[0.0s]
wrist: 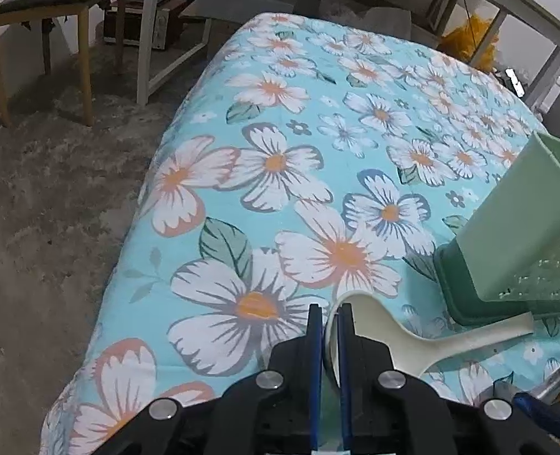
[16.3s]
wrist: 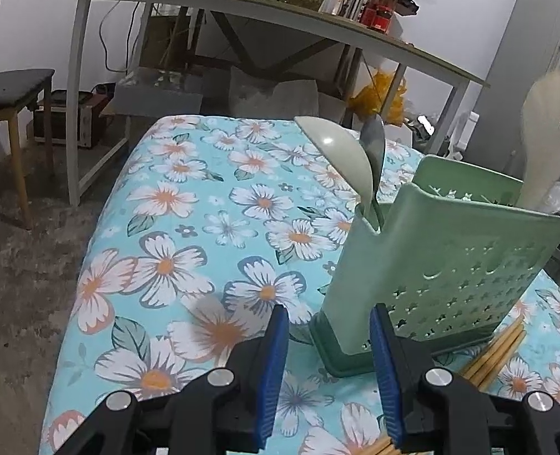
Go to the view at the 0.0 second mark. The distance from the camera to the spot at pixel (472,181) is 271 millimeters.
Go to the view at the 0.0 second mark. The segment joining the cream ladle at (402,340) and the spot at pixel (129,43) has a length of 1640 millimeters.
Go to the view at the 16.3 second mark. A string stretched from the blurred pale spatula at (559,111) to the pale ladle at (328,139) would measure 191 millimeters.
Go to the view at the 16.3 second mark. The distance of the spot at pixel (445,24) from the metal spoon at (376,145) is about 2307 millimeters.
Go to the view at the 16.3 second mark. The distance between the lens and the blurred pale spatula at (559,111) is 184 millimeters.
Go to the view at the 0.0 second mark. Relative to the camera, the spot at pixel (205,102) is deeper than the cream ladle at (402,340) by 110 millimeters.
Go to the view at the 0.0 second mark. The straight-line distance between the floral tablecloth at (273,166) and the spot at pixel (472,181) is 188 millimeters.
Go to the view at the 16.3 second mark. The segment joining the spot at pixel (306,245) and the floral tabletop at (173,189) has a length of 148 millimeters.
